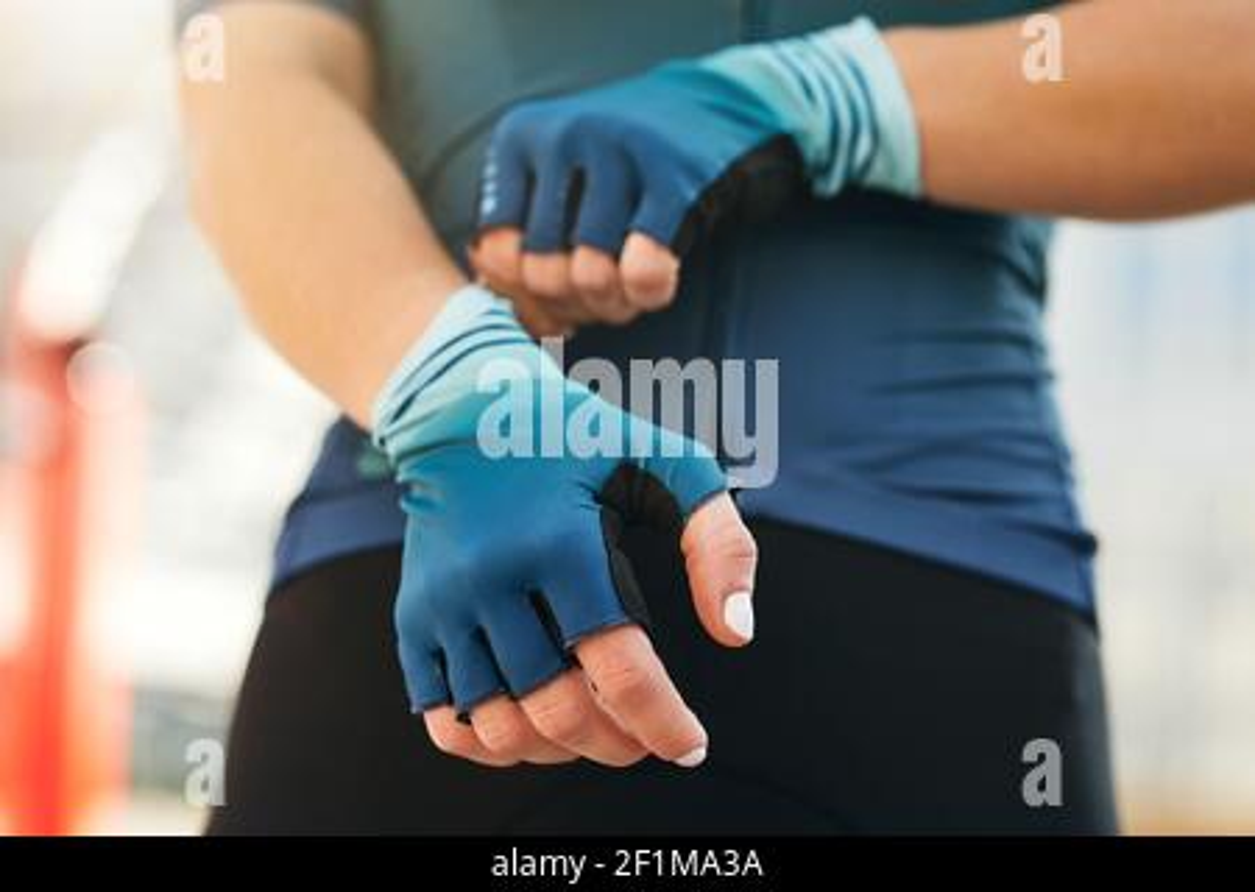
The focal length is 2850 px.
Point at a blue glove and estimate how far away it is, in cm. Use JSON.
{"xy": [704, 143], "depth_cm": 103.3}
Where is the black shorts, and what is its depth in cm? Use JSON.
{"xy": [779, 714], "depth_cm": 104.7}
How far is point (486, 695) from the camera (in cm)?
98.4
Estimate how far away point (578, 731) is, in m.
0.980
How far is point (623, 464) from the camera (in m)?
0.987
